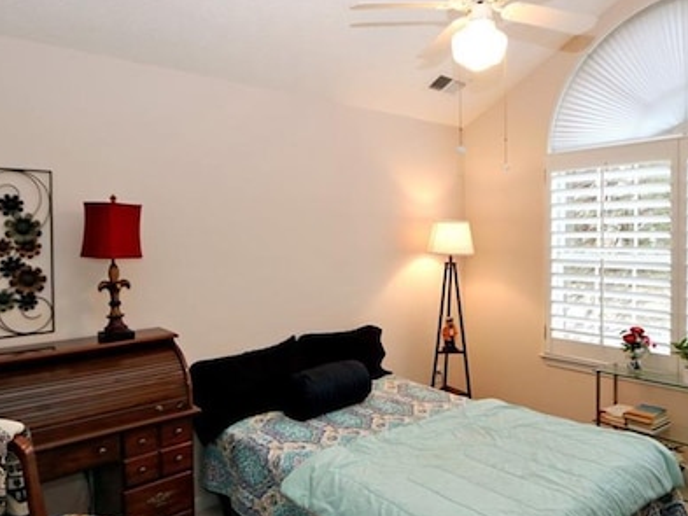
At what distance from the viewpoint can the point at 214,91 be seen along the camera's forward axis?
3162 mm

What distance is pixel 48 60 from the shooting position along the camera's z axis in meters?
2.61

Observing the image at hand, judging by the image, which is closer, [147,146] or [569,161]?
[147,146]

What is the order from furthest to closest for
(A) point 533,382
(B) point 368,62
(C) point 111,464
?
(A) point 533,382
(B) point 368,62
(C) point 111,464

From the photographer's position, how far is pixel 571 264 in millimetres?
3850

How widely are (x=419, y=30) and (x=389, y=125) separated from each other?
938mm

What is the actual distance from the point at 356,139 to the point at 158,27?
5.28ft

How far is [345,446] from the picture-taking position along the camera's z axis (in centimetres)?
250

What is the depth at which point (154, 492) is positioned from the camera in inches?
99.5

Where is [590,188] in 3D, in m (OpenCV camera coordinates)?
(1.79, -0.51, 3.71)

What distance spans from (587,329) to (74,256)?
3.36 meters

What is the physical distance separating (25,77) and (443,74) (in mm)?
2600

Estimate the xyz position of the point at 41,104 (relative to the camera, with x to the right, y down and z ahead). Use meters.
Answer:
(-1.47, -0.75, 2.60)

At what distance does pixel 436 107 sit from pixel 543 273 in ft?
5.15

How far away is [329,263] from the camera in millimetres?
3778

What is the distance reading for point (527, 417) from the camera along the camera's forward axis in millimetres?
2813

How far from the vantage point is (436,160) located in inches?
174

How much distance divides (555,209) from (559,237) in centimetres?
22

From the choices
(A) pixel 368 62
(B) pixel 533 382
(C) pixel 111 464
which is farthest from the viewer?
(B) pixel 533 382

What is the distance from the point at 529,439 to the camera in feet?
8.30

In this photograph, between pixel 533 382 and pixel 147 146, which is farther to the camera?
pixel 533 382

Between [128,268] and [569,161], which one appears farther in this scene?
[569,161]

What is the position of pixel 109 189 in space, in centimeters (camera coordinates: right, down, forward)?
(-122, -36, 281)
